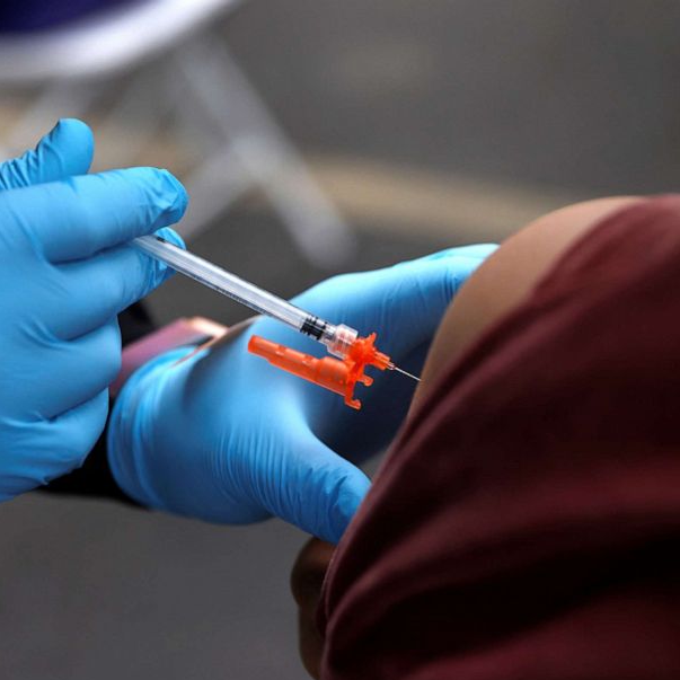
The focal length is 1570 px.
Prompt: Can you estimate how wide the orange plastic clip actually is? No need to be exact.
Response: 1 centimeter

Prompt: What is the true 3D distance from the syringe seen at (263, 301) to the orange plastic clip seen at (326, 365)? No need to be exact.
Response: 3 centimeters

